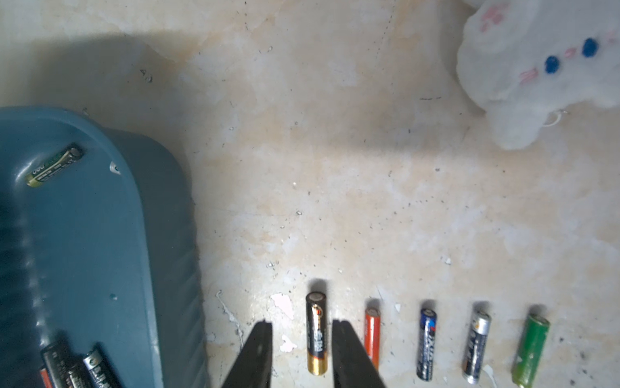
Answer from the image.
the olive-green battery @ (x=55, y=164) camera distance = 17.4 centimeters
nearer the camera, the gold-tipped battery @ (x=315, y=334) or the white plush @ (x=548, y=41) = the white plush
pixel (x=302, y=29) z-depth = 16.7 centimeters
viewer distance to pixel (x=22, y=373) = 18.9 centimeters
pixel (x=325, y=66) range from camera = 17.0 centimeters
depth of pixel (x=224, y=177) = 18.3 centimeters
